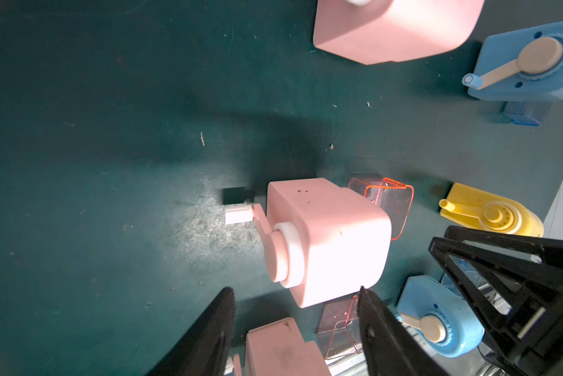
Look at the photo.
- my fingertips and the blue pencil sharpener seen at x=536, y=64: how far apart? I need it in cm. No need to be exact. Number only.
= 27
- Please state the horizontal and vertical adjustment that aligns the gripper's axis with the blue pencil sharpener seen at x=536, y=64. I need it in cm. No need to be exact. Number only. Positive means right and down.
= 21, -9
